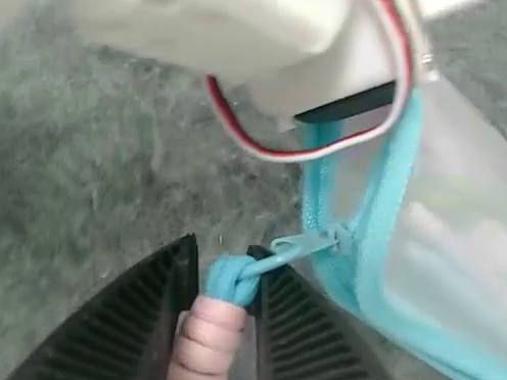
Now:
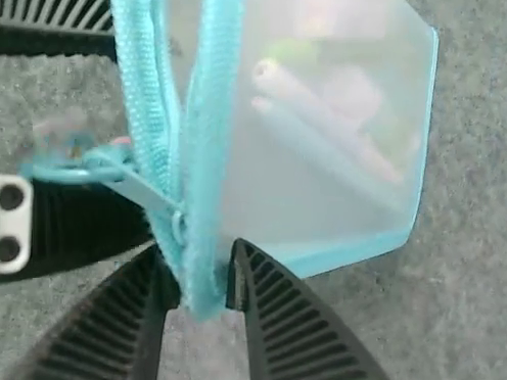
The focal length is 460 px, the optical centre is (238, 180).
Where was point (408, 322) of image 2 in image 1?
out of view
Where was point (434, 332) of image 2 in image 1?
out of view
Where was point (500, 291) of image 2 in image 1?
out of view
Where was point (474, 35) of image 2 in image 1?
out of view
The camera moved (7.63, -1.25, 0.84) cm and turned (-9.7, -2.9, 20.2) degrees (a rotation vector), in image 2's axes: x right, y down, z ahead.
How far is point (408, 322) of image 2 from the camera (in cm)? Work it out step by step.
Same point in image 1: out of view, so can't triangulate
Depth ≈ 27.5 cm
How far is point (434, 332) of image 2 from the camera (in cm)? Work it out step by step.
Same point in image 1: out of view, so can't triangulate
Depth ≈ 27.8 cm
